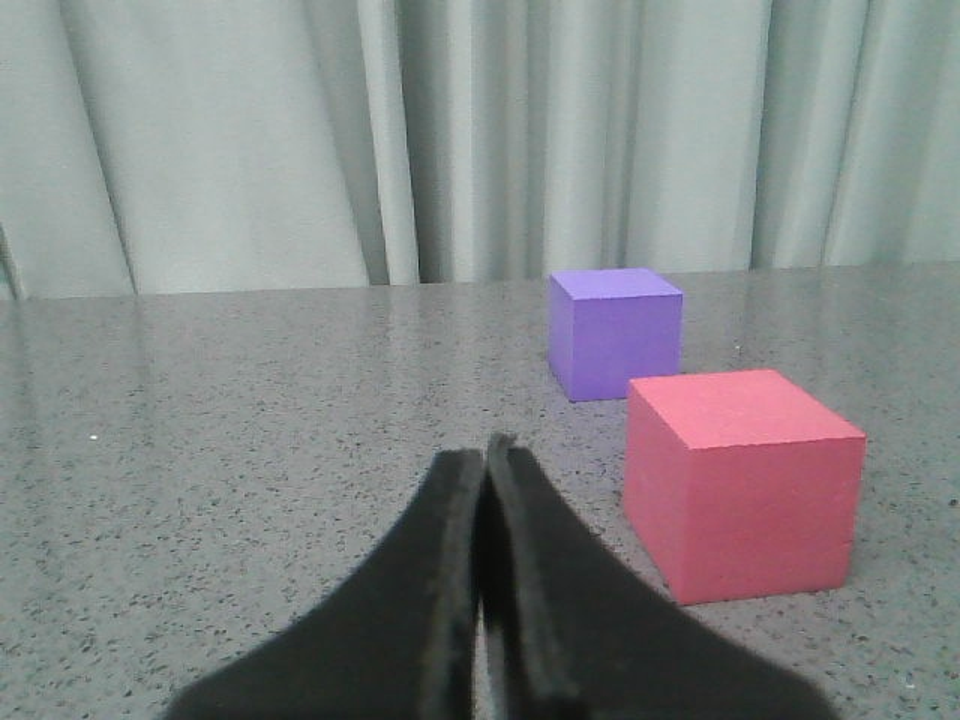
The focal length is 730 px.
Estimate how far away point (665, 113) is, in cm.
65.3
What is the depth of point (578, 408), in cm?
39.7
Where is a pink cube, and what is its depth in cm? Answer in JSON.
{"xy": [741, 483], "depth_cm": 23.7}
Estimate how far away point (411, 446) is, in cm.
36.0
